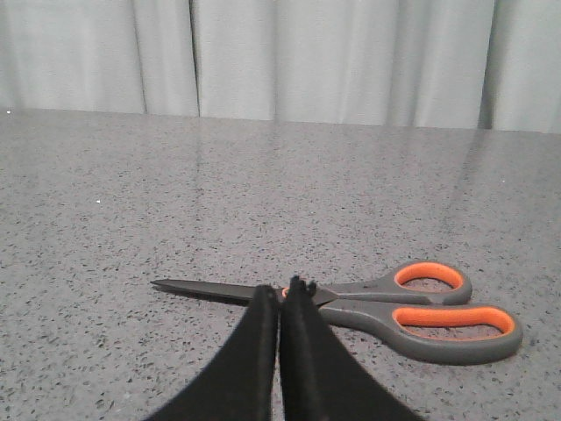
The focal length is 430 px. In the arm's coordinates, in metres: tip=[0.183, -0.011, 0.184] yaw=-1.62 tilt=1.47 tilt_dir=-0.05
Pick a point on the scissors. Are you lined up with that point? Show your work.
Scissors: at (368, 318)
Where the gripper would land if lowered straight down: below the picture
Gap right in the picture ≈ 0.052 m
Gap up in the picture ≈ 0.088 m
Picture right, in the arm's axes = (cos(yaw), sin(yaw)) = (cos(-1.62), sin(-1.62)) = (-0.049, -0.999)
Picture up, in the arm's axes = (-sin(yaw), cos(yaw)) = (0.999, -0.049)
Move = gap right · picture right + gap up · picture up = 0.052 · (-0.049, -0.999) + 0.088 · (0.999, -0.049) = (0.085, -0.056) m
New position = tip + move = (0.183, -0.011) + (0.085, -0.056) = (0.268, -0.067) m
Distance to move = √(0.085² + (-0.056)²) = 0.102 m
Lined up (within 0.02 m)? 0.102 ≥ 0.02, so no
